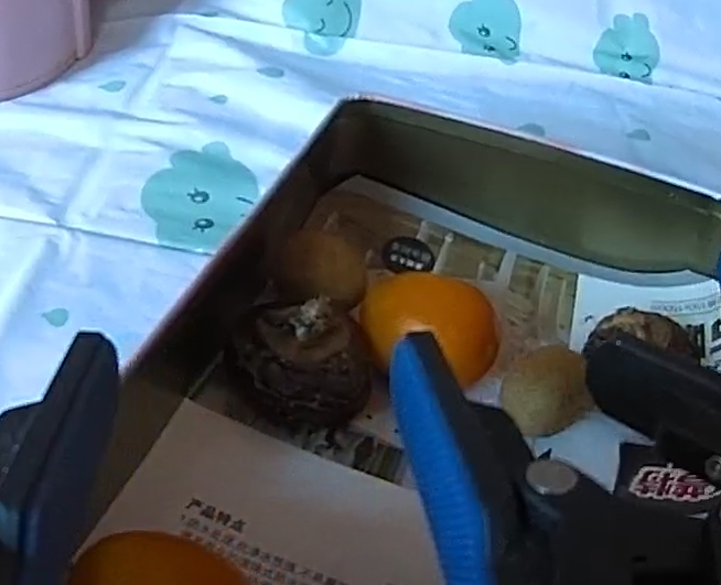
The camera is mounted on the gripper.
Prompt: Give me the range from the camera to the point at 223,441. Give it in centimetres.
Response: 17.5

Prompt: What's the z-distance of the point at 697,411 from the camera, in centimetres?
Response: 11.0

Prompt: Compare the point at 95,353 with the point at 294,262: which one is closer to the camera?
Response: point at 95,353

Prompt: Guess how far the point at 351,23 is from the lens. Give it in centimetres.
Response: 36.2

